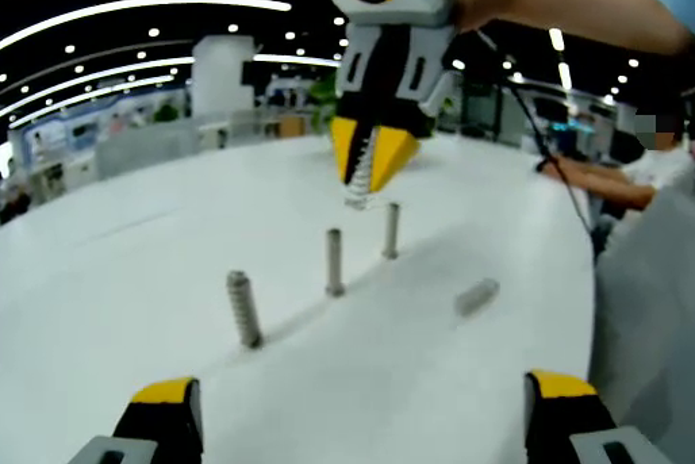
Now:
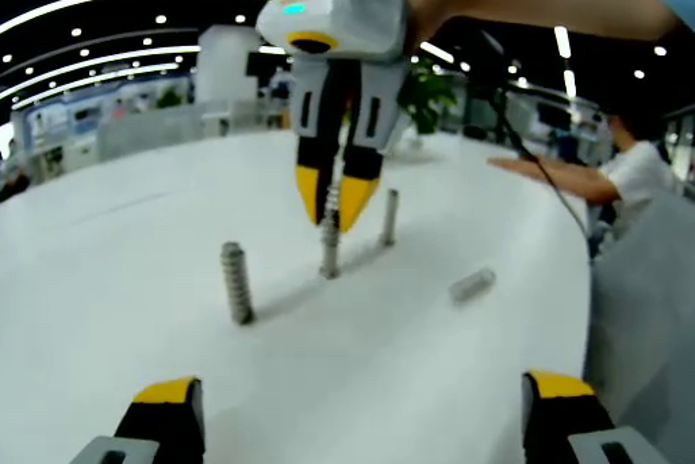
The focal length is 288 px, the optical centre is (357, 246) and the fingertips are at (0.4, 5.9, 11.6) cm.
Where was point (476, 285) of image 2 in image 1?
[480, 297]
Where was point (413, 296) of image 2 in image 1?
[418, 311]
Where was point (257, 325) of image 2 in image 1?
[265, 348]
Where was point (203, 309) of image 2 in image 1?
[209, 335]
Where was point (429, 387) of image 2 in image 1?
[435, 401]
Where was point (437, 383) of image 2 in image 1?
[442, 396]
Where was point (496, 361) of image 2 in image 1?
[500, 370]
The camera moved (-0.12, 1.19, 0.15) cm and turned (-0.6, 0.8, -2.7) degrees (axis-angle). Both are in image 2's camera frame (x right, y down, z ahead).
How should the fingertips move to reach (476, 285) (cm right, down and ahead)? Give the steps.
In image 1: (480, 297)
Lens distortion: too large to triangulate
Depth by eye ≈ 22.8 cm
Right of the camera ≈ 10.1 cm
Down from the camera ≈ 3.4 cm
From the fingertips = (right, down, depth) - fingertips = (10.1, 3.4, 22.8) - (0.4, 5.9, 11.6) = (9.7, -2.5, 11.2) cm
Is that point where the fingertips would close? no
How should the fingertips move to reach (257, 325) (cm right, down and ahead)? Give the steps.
In image 1: (265, 348)
Lens distortion: too large to triangulate
Depth by eye ≈ 18.2 cm
Right of the camera ≈ -6.8 cm
Down from the camera ≈ 5.4 cm
From the fingertips = (right, down, depth) - fingertips = (-6.8, 5.4, 18.2) - (0.4, 5.9, 11.6) = (-7.2, -0.5, 6.6) cm
Is that point where the fingertips would close? no
